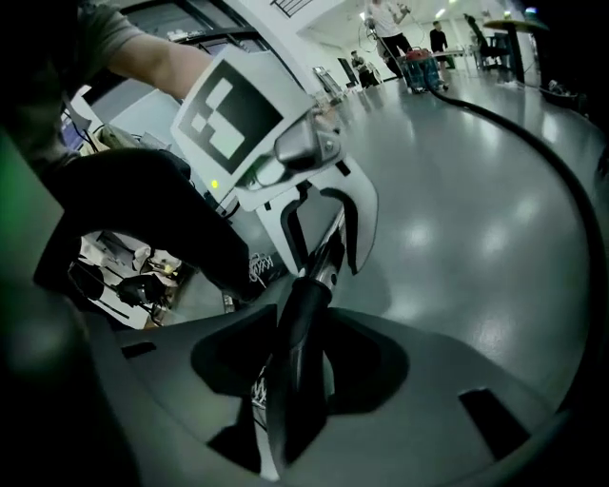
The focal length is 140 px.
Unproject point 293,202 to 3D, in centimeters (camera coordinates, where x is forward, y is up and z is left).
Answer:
(12.6, 3.3, 0.6)

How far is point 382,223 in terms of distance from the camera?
374mm

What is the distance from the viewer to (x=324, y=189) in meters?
0.113

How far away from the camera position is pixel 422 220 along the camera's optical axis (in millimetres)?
303

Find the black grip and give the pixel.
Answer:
(302, 319)

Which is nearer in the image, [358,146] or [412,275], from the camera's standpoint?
[412,275]

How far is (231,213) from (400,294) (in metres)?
1.493

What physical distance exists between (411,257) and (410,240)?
0.047 meters

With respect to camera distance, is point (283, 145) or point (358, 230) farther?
point (358, 230)

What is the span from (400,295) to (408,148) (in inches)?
23.82

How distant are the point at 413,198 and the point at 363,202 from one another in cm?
37.7

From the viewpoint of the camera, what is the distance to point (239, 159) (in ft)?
0.277

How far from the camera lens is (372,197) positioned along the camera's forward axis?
0.108 metres

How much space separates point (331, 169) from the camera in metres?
0.104

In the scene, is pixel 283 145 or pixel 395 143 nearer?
pixel 283 145

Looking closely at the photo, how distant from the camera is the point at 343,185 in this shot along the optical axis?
0.107 meters

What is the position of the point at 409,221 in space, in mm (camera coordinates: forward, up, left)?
(324, 46, -287)

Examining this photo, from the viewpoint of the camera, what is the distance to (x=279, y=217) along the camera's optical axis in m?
0.133
